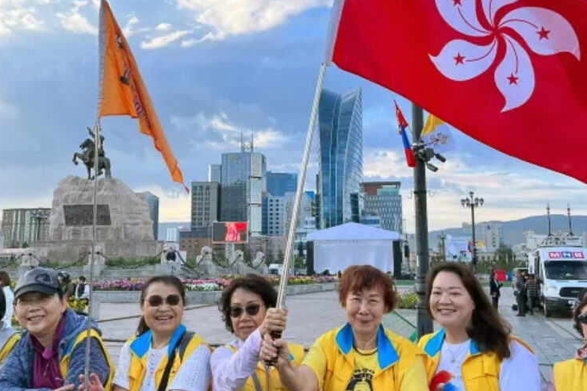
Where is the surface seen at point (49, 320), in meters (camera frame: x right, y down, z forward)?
(-1.27, 0.65, 2.95)

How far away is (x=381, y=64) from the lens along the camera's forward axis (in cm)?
365

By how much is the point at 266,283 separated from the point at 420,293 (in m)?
4.92

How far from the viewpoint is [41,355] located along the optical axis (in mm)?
3018

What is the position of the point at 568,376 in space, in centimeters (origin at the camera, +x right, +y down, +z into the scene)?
(128, 84, 278)

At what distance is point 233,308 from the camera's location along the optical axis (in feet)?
10.4

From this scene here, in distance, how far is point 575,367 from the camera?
280 centimetres

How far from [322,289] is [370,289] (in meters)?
34.3

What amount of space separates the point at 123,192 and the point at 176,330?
109 feet

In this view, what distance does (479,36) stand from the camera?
3.80m

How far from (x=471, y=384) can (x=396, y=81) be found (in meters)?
1.86

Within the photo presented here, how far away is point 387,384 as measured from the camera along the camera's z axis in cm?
280

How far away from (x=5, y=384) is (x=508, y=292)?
3611 centimetres

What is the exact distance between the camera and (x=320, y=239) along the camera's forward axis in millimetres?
27567

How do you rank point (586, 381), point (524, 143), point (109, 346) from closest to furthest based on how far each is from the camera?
point (586, 381), point (524, 143), point (109, 346)

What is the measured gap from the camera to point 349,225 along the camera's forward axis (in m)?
27.6

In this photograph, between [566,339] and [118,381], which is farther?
[566,339]

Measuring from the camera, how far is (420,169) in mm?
7973

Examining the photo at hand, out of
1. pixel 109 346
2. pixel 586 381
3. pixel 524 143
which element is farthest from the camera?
pixel 109 346

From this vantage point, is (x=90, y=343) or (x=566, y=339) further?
(x=566, y=339)

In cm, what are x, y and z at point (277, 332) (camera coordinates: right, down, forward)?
(-7, 56, 238)

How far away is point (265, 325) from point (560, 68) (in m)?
2.70

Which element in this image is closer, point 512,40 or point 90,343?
point 90,343
